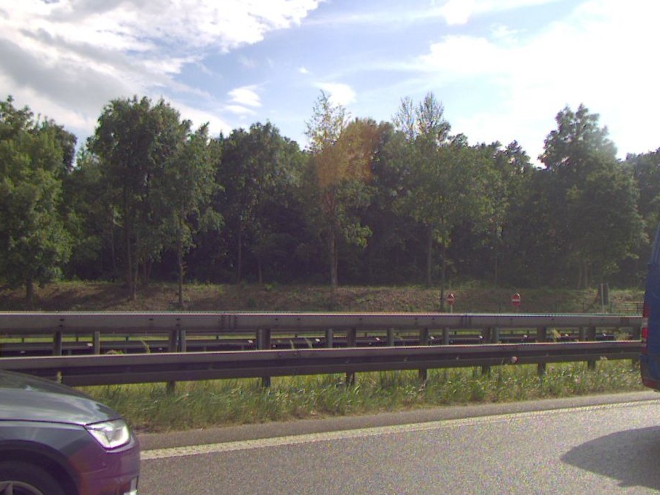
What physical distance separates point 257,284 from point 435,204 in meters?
16.3

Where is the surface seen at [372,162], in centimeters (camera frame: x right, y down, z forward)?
(419, -830, 7492)

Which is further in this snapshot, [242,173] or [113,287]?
[242,173]

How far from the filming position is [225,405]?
25.2 feet

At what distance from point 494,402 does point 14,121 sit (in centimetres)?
5317

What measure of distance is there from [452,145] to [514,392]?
50884 millimetres

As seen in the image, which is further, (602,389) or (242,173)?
(242,173)

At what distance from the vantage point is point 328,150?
59.6 meters

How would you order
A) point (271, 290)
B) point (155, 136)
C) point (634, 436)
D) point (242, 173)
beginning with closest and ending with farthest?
point (634, 436) → point (155, 136) → point (271, 290) → point (242, 173)

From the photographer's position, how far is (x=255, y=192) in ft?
256

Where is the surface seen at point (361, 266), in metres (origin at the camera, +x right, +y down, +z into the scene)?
(3.18, 2.02, 78.48)

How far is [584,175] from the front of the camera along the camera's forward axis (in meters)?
67.2

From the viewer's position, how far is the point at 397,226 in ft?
263

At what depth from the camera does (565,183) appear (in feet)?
223

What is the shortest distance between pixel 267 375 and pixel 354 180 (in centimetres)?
5098

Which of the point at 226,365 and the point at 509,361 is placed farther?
the point at 509,361

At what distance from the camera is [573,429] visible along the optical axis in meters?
7.85

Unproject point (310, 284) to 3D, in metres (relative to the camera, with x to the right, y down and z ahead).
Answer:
(-1.85, 3.18, 63.48)

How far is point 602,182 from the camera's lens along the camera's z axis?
66006 millimetres

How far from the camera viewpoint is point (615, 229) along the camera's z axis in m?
66.7

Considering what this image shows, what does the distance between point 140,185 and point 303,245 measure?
1772cm

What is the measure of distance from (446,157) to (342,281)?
559 inches

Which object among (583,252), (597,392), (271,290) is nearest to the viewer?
(597,392)
